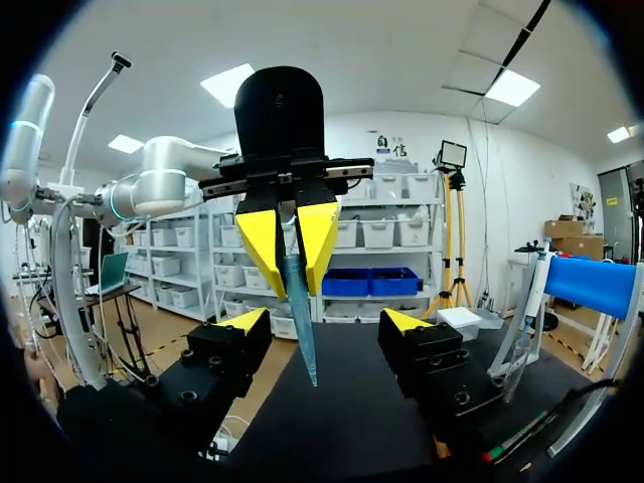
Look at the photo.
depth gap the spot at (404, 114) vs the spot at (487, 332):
1.8 m
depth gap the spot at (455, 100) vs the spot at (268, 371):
0.4 m
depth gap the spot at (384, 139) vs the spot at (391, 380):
1.9 m
